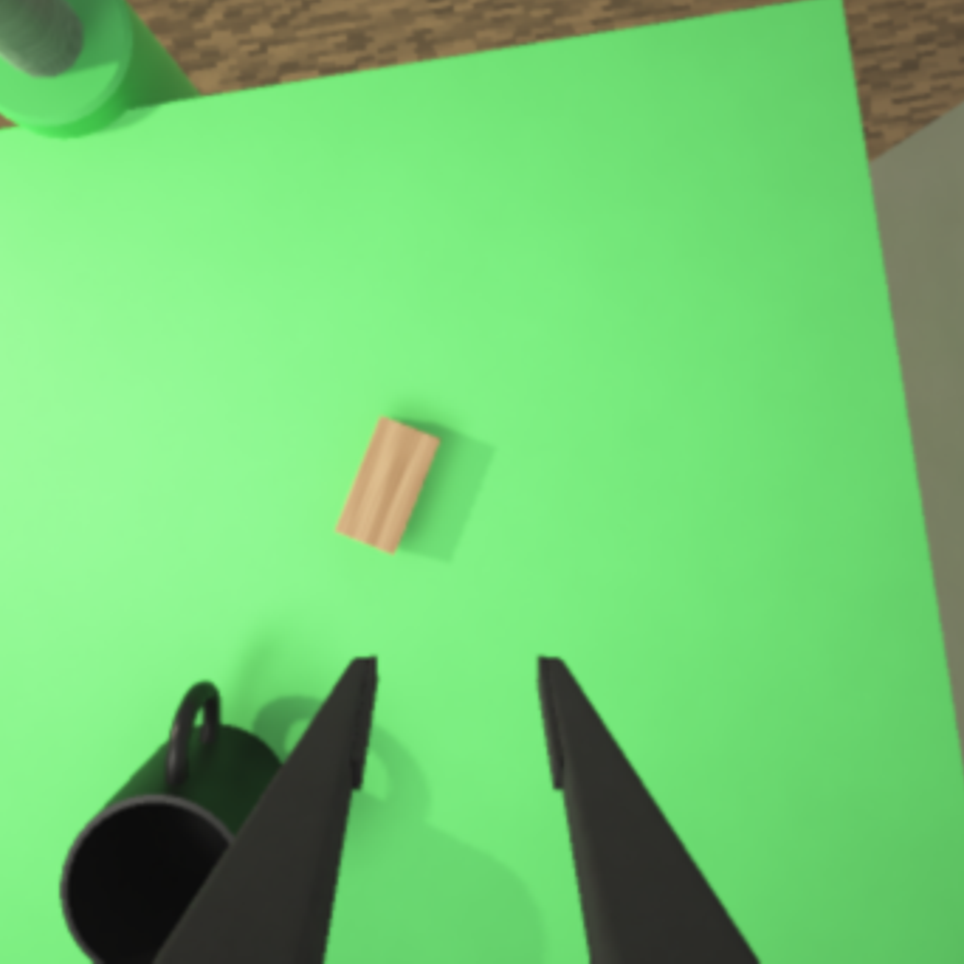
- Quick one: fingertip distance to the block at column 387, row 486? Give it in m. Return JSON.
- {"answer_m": 0.243}
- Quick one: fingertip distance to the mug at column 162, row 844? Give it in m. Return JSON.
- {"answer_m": 0.349}
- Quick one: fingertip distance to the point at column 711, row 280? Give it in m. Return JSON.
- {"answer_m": 0.314}
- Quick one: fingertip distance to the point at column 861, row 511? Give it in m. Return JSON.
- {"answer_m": 0.334}
